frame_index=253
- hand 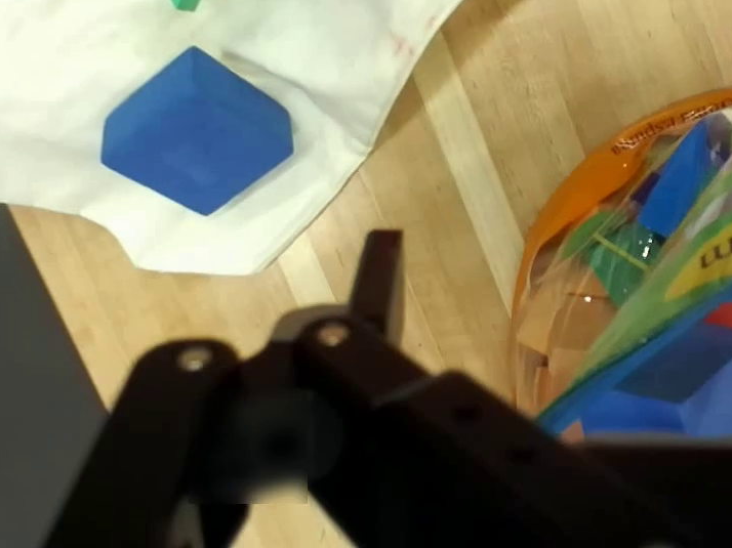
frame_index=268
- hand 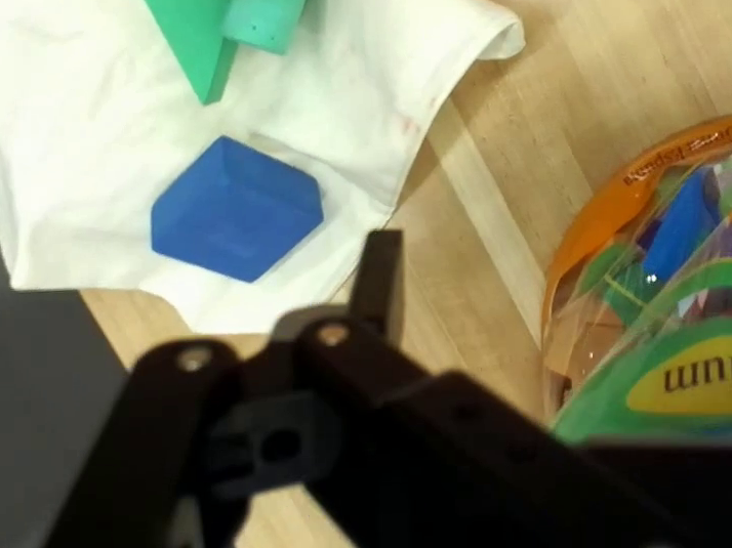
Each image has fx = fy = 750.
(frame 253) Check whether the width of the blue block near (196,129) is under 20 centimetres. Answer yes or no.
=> yes
